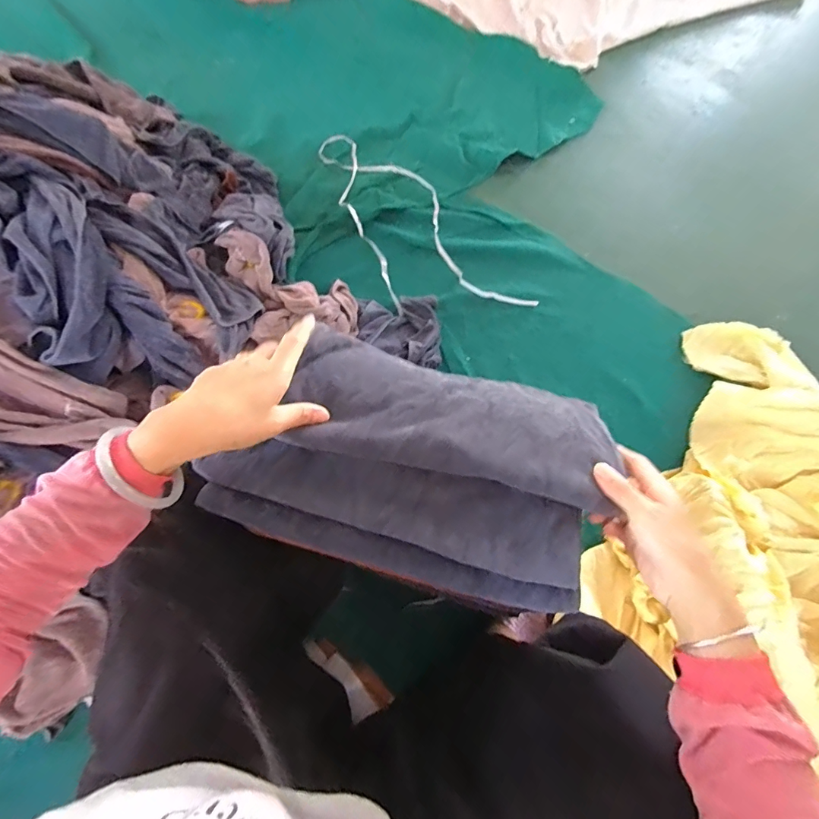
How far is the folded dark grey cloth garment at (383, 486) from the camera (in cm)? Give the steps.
Opposite edges: (194, 464), (578, 576)
True size ≈ 36.5 cm
Size in the image = √((578 − 194)² + (576 − 464)²) = 400 px
Focal length ≈ 430 px
Depth = focal length × true size / size in the image = 430 × 36.5 / 400 = 39.2 cm
